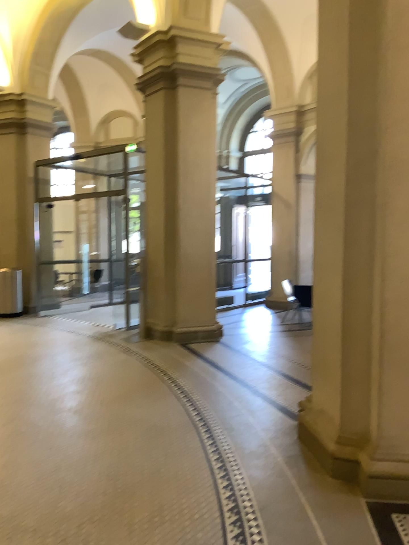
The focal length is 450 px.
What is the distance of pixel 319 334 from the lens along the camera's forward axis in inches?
129

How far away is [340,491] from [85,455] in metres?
1.77

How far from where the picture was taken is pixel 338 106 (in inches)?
117

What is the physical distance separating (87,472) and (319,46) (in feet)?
11.0

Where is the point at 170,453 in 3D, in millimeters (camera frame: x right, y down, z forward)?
(-242, 1365, 3307)

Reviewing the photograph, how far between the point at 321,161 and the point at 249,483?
221 cm

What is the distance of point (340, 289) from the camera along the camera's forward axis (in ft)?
9.92

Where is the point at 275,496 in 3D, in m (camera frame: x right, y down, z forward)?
(0.44, 1.40, 2.77)

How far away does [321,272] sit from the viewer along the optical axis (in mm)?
3250

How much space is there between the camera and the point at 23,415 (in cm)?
402

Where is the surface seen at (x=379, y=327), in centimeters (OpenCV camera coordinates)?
(108, 38, 280)

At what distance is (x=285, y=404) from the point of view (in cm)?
430

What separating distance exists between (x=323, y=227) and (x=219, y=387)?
7.62 feet

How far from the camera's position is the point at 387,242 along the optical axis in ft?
8.81

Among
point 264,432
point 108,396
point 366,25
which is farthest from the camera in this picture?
point 108,396

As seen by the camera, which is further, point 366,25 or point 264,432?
point 264,432

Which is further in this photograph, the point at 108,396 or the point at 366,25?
the point at 108,396

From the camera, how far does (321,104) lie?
3145mm

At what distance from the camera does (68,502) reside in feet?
8.81

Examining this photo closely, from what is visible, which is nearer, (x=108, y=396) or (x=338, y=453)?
(x=338, y=453)

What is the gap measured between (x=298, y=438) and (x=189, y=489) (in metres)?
1.09

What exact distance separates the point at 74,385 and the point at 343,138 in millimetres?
3619

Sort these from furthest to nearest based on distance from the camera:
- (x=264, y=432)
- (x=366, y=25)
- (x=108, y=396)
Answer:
(x=108, y=396)
(x=264, y=432)
(x=366, y=25)
